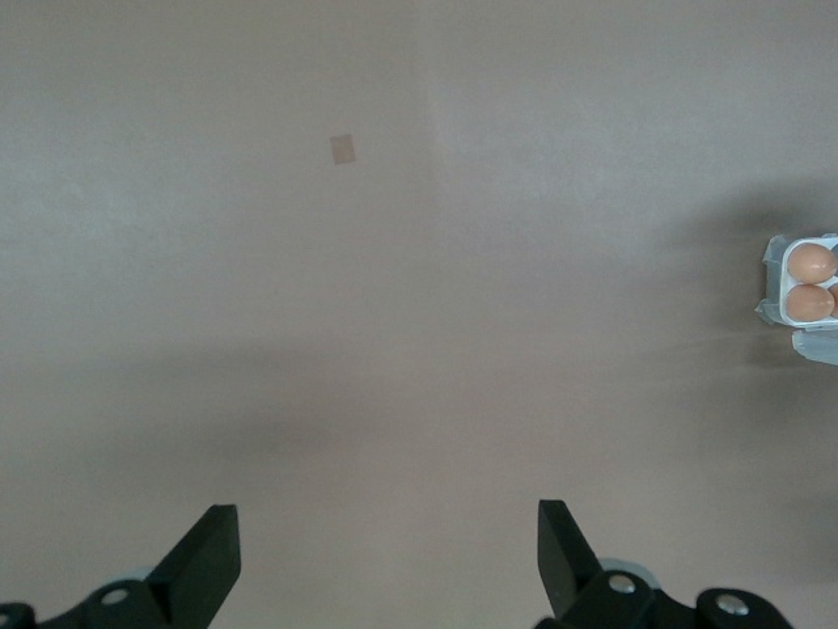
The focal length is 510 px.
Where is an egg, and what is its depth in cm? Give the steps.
Location: (809, 302)
Opposite edges: (810, 285), (810, 321)
Span in pixels = 321 - 285 = 36 px
True span ≈ 4.0 cm
Distance from the camera = focal length × true span / span in pixels = 510 × 4.0 / 36 = 56.7 cm
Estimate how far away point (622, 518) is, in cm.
62.8
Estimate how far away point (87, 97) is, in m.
0.539
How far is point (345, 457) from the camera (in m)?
0.607
